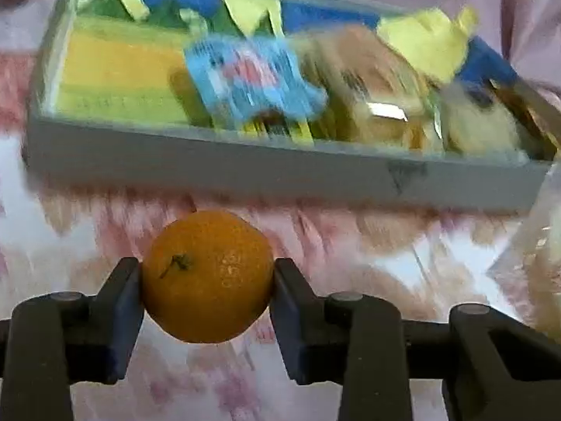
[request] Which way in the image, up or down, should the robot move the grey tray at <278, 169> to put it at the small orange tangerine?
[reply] Down
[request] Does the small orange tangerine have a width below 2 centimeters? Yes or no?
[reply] No
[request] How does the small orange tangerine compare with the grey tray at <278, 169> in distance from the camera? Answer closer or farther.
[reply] Closer
